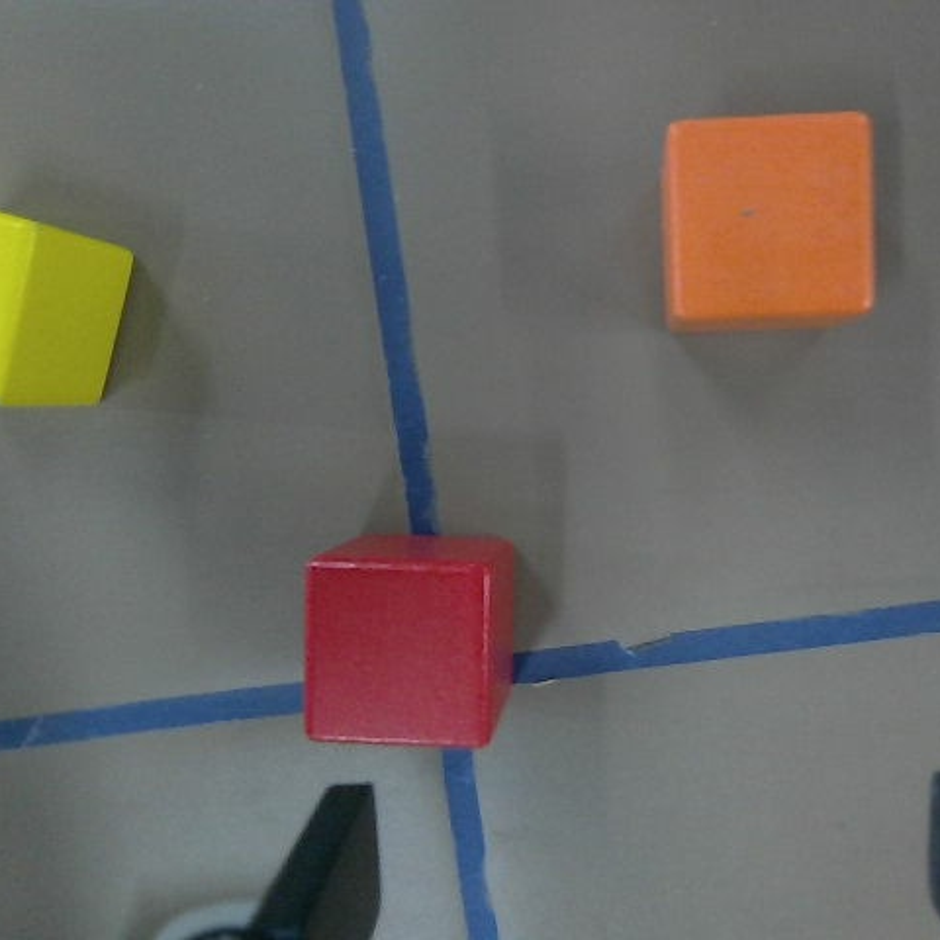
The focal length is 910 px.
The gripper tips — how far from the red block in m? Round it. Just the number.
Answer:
0.08
